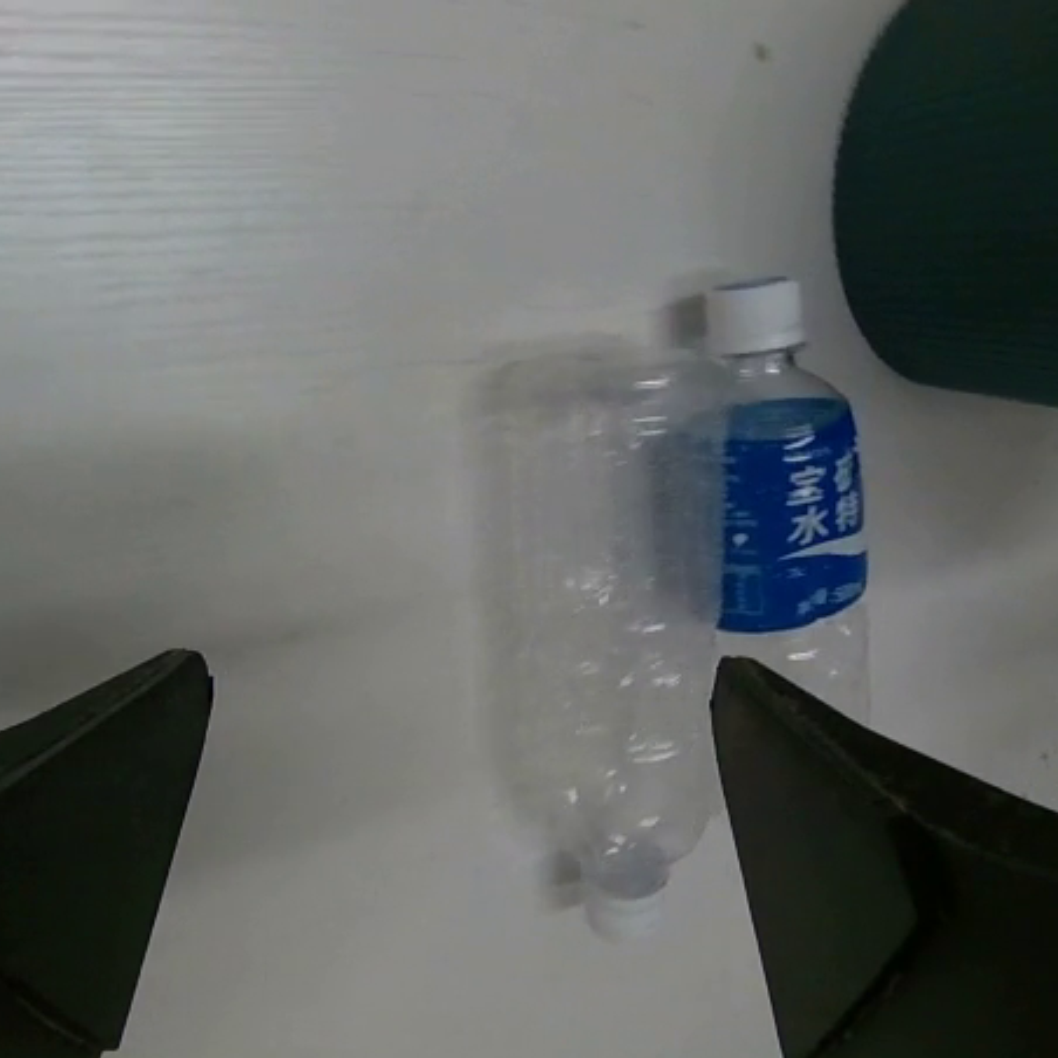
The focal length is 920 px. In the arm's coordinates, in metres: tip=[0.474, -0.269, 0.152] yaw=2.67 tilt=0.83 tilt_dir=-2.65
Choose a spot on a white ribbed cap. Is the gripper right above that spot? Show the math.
White ribbed cap: at (752, 314)
Going straight down, the gripper lands at: (220, 534)
Error right in the image ~ 0.161 m
Error up in the image ~ 0.063 m
Image right, in the arm's axes = (cos(yaw), sin(yaw)) = (cos(2.67), sin(2.67)) = (-0.891, 0.454)
Image up, in the arm's axes = (-sin(yaw), cos(yaw)) = (-0.454, -0.891)
Move = error right * image right + error up * image up = 0.161 * (-0.891, 0.454) + 0.063 * (-0.454, -0.891) = (-0.172, 0.017) m
Goal = tip + move = (0.474, -0.269) + (-0.172, 0.017) = (0.302, -0.252) m
Distance to move = sqrt((-0.172)**2 + 0.017**2) = 0.173 m
Lined up (within 0.02 m)? 0.173 >= 0.02, so no
